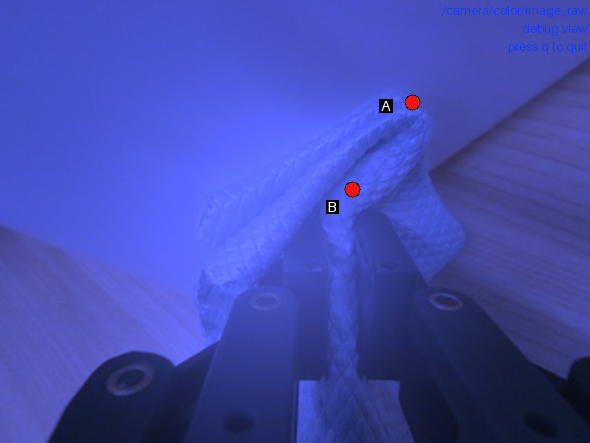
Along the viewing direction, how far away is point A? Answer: 10.0 cm
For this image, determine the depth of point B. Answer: 9.6 cm
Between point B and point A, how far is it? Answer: 2.7 cm
